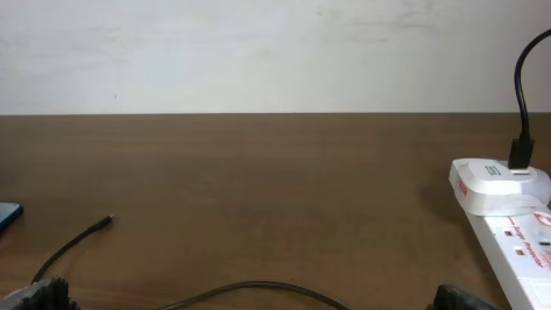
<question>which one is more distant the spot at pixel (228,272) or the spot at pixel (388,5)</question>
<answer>The spot at pixel (388,5), I'd say.</answer>
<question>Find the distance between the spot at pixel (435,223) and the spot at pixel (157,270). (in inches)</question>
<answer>Roughly 10.6 inches.</answer>
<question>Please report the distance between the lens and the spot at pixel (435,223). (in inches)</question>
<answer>Maybe 14.9 inches.</answer>
